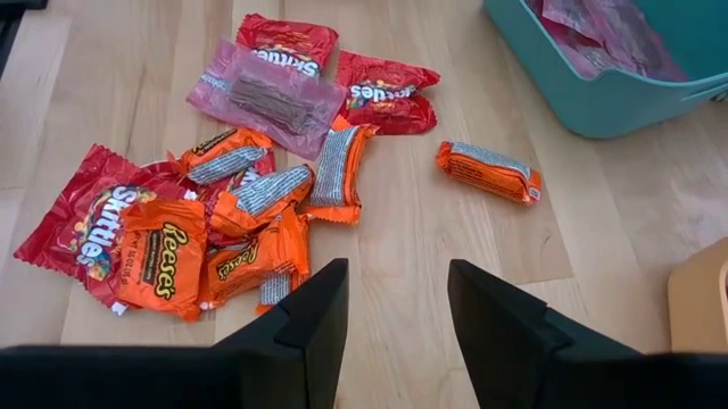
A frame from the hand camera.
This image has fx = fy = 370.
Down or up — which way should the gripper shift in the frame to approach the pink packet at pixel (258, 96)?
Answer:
Up
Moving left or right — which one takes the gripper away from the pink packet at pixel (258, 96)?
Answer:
Right
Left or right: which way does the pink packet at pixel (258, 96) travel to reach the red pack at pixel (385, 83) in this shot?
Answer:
Right
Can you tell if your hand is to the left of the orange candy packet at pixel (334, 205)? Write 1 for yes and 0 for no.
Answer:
0
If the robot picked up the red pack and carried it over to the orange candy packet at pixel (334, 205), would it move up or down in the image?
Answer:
Down
